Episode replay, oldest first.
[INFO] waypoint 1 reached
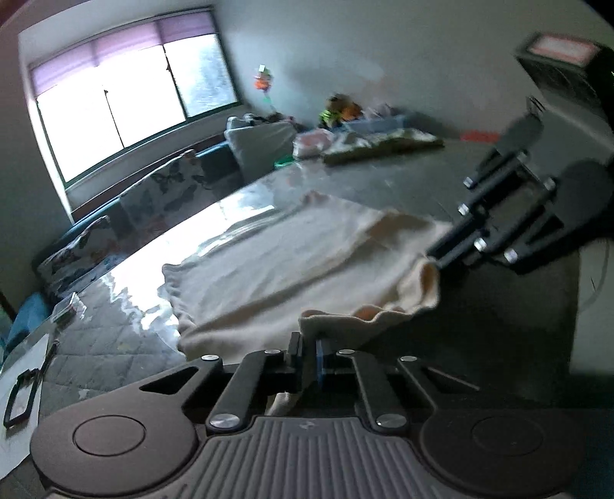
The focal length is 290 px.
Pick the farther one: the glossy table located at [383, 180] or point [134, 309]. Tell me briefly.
The glossy table located at [383, 180].
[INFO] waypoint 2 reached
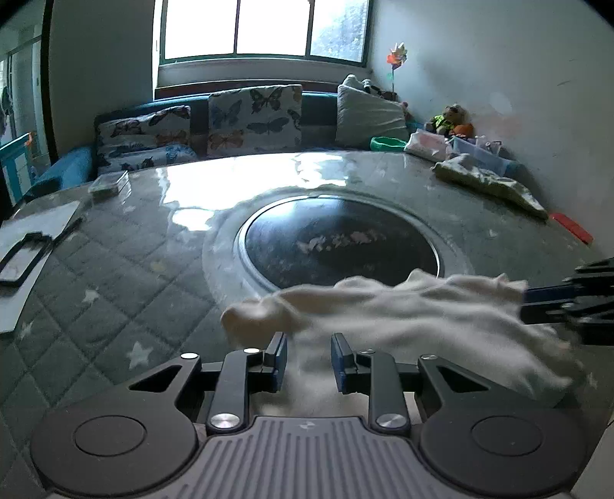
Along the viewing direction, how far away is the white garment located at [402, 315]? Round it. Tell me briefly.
Estimated at 0.2 meters.
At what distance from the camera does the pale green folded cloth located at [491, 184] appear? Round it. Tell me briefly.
Close to 0.5 meters.
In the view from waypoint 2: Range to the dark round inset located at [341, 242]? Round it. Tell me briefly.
Roughly 0.3 meters from the viewpoint.
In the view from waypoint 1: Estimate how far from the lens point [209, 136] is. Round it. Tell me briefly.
2.4 meters.
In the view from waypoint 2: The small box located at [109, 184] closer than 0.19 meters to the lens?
No.
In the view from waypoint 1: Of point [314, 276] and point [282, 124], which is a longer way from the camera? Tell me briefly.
Point [282, 124].
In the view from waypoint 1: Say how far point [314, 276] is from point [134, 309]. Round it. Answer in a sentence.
I get 0.3 meters.
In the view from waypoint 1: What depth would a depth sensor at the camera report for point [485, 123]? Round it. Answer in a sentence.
I'd say 1.3 meters.
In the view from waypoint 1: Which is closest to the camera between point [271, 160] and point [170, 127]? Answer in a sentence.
Point [271, 160] is in front.
